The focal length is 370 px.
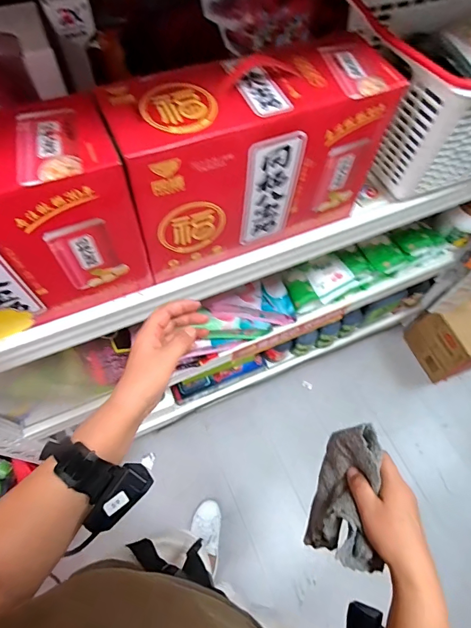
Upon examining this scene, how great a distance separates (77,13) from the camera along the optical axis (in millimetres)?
480

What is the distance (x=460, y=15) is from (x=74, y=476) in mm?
843

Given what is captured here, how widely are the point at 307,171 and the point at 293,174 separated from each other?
0.073ft

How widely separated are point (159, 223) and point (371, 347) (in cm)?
118.5

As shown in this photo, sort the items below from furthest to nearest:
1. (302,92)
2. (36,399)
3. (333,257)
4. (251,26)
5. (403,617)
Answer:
(333,257) → (36,399) → (251,26) → (302,92) → (403,617)

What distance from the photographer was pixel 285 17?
59.8 cm

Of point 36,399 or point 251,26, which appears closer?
point 251,26

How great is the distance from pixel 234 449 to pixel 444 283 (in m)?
0.912

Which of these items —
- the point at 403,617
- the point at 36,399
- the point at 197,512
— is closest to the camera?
the point at 403,617

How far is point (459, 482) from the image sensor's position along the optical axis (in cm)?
126.3

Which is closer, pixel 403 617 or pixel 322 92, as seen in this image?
pixel 403 617

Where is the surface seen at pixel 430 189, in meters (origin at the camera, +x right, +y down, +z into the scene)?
(0.338, -0.216, 0.649)

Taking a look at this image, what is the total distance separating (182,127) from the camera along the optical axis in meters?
0.405

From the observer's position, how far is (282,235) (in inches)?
24.53

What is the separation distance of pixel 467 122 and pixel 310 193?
0.756ft

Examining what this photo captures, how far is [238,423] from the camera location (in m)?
1.326

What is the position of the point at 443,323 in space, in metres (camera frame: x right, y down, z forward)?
(0.713, 0.034, 1.284)

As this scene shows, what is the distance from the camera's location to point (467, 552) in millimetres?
1172

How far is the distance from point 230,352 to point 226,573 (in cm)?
72.4

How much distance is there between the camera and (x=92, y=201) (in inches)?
15.75

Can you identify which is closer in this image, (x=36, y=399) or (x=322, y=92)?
(x=322, y=92)

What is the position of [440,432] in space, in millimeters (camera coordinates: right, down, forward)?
(746, 431, 1362)

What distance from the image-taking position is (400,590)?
34.9cm
